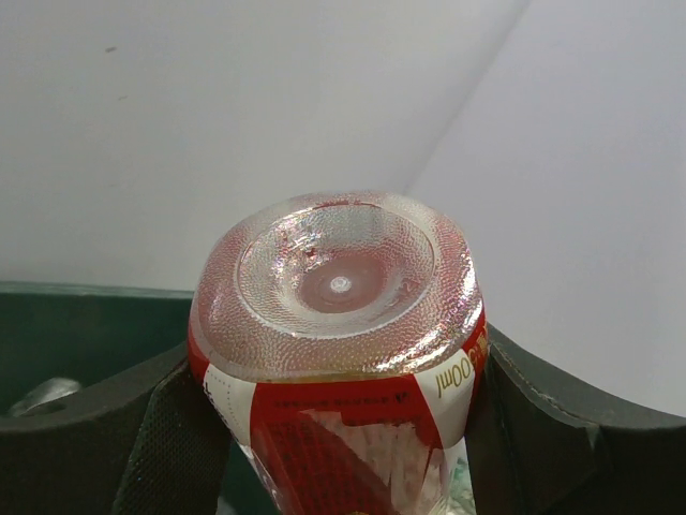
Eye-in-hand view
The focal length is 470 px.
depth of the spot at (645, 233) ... 68 cm
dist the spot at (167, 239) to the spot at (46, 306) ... 12 cm
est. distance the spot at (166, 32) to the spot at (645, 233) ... 70 cm
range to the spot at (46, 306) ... 31 cm
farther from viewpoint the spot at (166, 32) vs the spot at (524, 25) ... The spot at (524, 25)
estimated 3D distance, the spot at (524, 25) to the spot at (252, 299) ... 80 cm
